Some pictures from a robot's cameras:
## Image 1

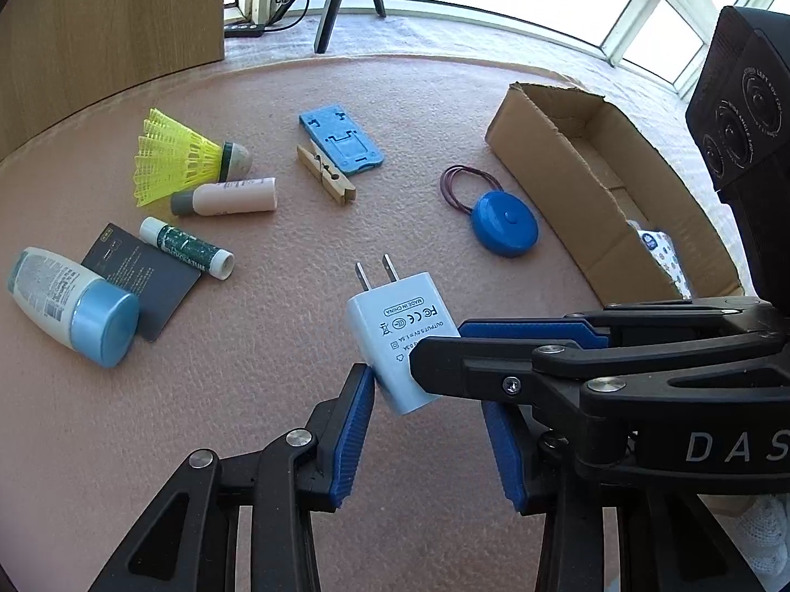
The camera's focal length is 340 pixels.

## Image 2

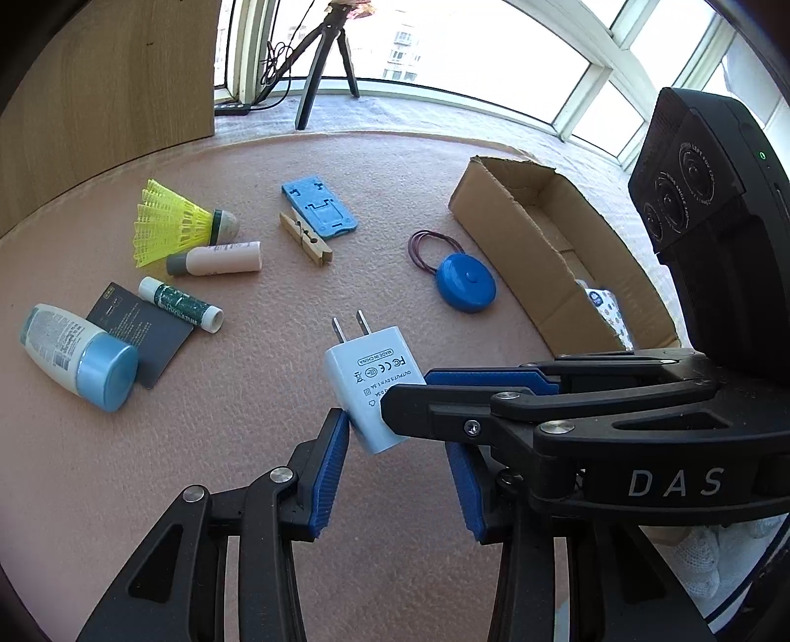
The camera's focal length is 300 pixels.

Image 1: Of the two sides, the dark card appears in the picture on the left.
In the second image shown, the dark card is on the left.
